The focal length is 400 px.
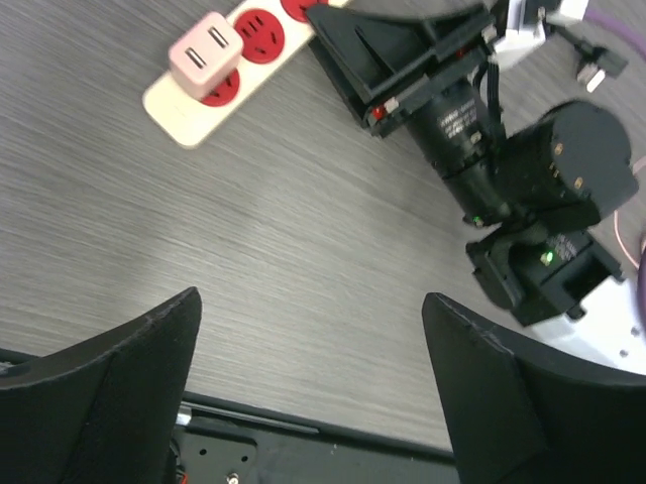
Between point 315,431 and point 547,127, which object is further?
point 315,431

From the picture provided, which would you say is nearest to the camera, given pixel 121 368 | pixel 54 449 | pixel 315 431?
pixel 54 449

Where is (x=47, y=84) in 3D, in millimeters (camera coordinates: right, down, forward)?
(-186, -108, 264)

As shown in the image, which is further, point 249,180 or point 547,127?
point 249,180

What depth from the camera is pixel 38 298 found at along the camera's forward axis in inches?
11.28

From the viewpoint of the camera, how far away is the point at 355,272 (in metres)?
0.380

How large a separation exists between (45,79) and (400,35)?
24.3cm

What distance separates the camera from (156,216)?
0.305 metres

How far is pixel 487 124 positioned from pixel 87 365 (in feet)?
0.931

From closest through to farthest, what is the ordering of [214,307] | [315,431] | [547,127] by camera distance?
[547,127]
[214,307]
[315,431]

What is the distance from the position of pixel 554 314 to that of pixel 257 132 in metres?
0.261

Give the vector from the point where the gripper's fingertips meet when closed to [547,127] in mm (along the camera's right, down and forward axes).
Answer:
(128, -83, 69)

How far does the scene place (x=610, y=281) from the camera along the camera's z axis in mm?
279

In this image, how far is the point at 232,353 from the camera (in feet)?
1.148

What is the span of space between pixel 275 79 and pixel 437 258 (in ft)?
0.774

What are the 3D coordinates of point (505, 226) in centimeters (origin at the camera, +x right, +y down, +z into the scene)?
(13.5, -1.3, 29.4)

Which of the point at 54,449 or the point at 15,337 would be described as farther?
the point at 15,337

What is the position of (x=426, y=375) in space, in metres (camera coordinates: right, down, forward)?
(0.113, 0.146, 0.438)

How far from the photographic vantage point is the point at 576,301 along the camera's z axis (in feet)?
0.899

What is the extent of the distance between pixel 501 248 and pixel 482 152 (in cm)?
7.1

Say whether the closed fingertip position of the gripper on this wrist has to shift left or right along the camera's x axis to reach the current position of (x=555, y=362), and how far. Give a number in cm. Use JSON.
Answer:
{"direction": "right", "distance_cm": 4.9}

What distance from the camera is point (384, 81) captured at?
27.3cm

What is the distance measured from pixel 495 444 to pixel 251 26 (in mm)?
299

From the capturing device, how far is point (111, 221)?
0.967 feet

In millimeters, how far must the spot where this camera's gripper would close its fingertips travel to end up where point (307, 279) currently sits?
214

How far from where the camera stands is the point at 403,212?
0.386m

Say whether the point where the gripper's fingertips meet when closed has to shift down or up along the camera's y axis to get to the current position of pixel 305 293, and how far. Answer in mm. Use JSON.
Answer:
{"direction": "down", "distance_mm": 27}
